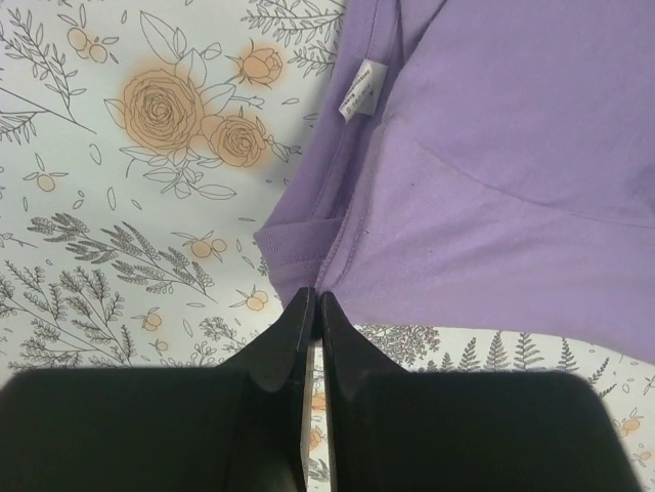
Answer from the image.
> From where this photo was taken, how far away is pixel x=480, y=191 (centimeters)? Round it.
22
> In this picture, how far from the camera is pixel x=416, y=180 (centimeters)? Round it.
21
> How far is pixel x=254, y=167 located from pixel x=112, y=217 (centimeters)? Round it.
9
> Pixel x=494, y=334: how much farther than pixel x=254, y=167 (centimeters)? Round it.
5
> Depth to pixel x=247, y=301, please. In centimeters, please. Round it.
25
